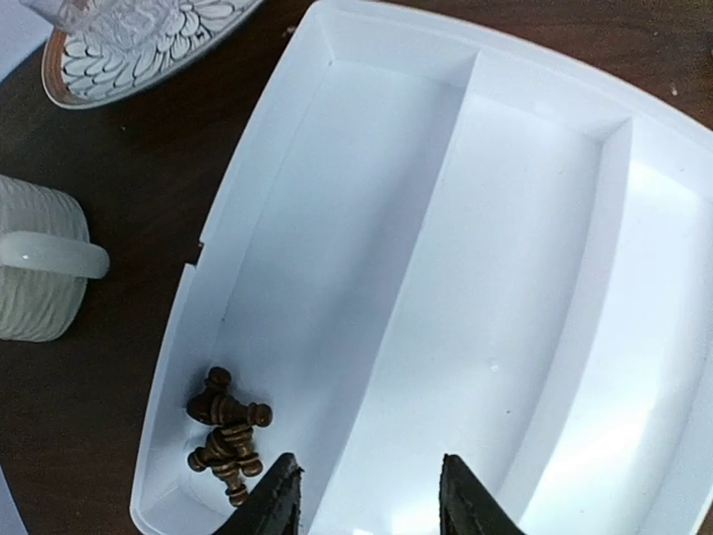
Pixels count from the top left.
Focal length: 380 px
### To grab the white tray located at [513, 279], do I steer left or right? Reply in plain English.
To bring the tool in line with the white tray located at [513, 279], nudge it right.

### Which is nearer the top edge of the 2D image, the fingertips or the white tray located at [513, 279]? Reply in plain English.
The white tray located at [513, 279] is closer to the top edge than the fingertips.

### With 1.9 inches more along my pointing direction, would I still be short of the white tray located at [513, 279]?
yes

